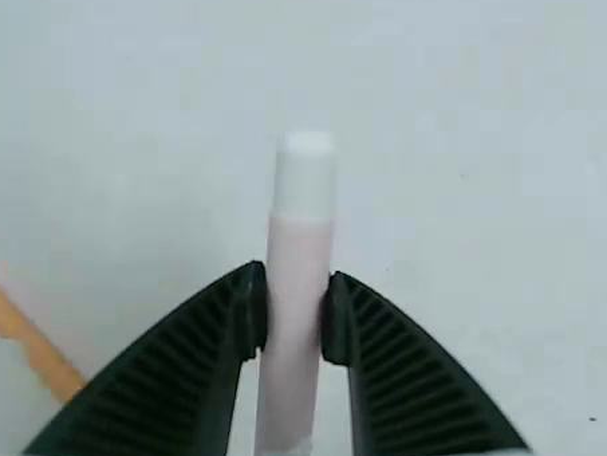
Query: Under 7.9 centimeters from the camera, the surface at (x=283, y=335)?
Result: Nope.
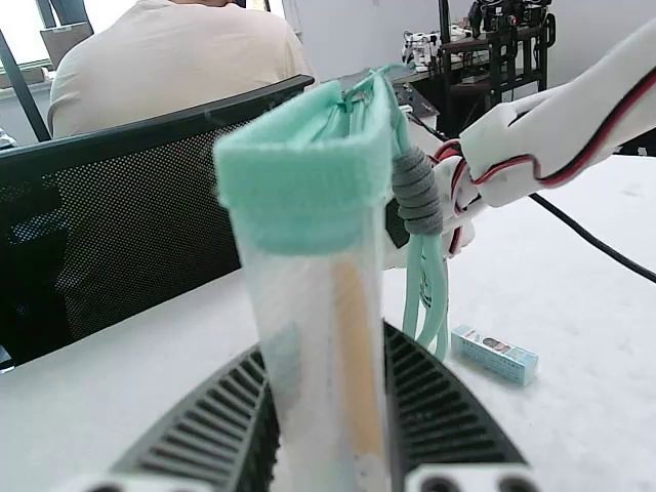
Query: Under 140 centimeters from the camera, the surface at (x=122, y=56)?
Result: Yep.
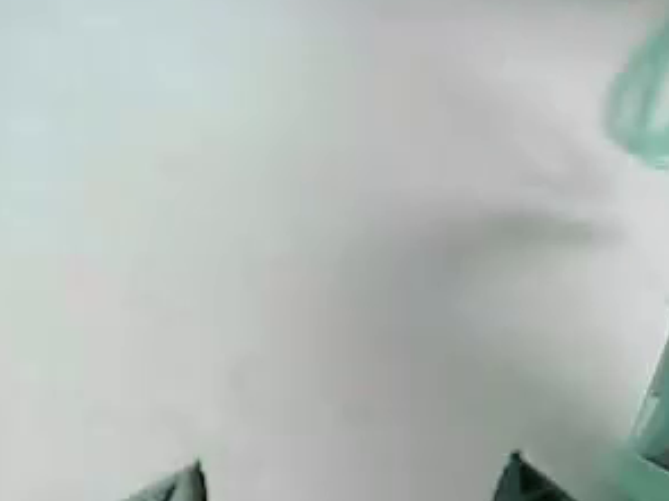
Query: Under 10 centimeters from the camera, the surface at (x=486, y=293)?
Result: Nope.
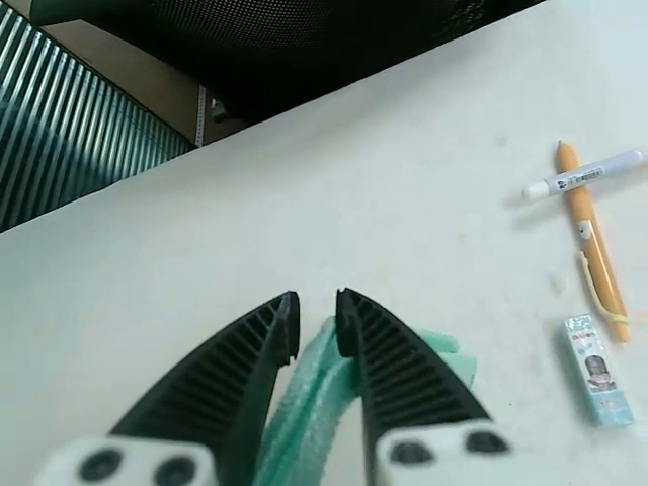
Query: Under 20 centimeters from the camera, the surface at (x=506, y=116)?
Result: Nope.
